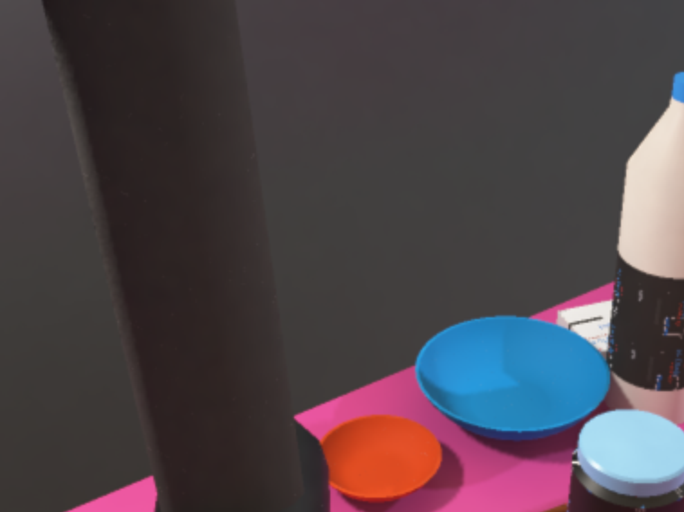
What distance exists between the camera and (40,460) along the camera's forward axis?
4.233 feet

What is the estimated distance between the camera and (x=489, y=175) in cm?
149.5

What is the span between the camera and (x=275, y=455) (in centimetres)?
59.9

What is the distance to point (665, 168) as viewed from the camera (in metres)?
0.83

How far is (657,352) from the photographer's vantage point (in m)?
0.91

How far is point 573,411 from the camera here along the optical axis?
950 millimetres
